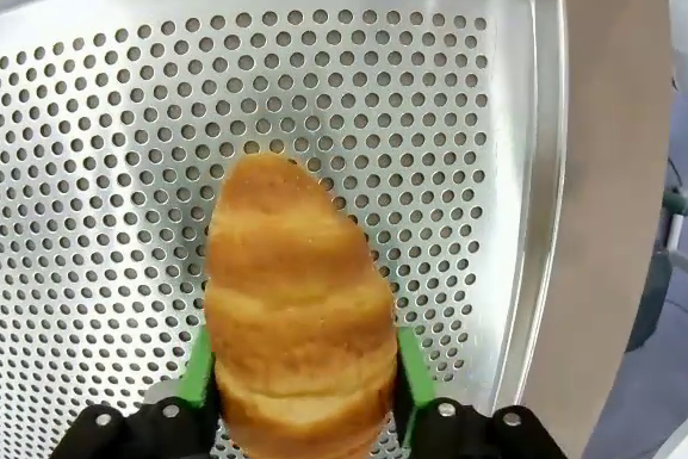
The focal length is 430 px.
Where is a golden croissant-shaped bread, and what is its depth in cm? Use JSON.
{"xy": [299, 304], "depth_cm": 10.8}
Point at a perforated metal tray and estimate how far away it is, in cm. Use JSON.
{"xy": [98, 90], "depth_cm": 12.8}
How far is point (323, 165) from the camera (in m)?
0.143
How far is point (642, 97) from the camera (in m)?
0.145
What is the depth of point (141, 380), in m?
0.164
